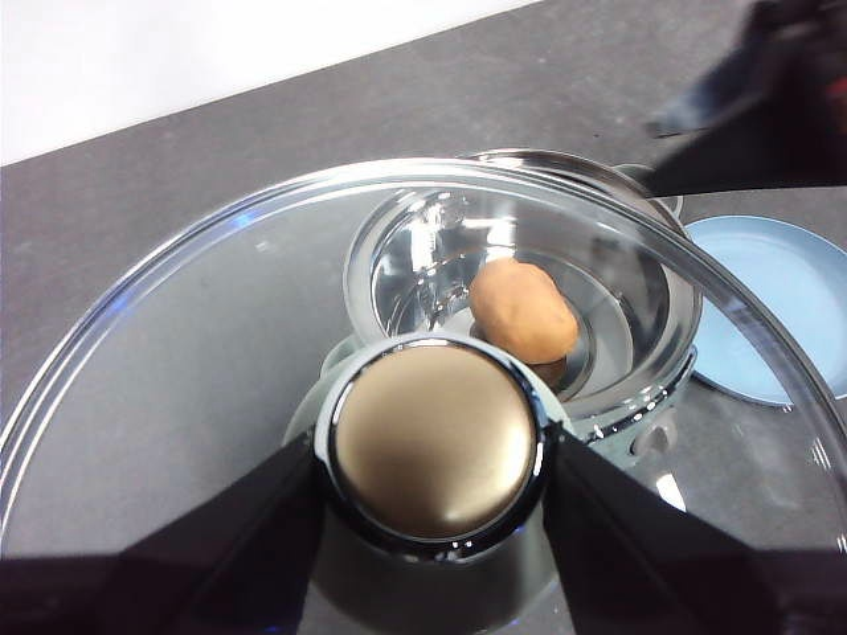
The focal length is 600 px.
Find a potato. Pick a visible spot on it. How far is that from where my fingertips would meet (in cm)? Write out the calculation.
Where the fingertips would meet: pixel (433, 439), depth ≈ 13.3 cm
Potato: pixel (524, 307), depth ≈ 44.7 cm
Ahead = object depth - fingertip depth = 44.7 - 13.3 = 31.4 cm
Right of the fingertips ≈ 6.8 cm
Down from the fingertips ≈ -3.5 cm
Total distance = √(ahead² + right² + down²) = √(31.4² + 6.8² + (-3.5)²) = 32.3 cm
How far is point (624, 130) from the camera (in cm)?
70.1
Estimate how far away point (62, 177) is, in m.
0.72
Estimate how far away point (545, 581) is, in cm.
11.6
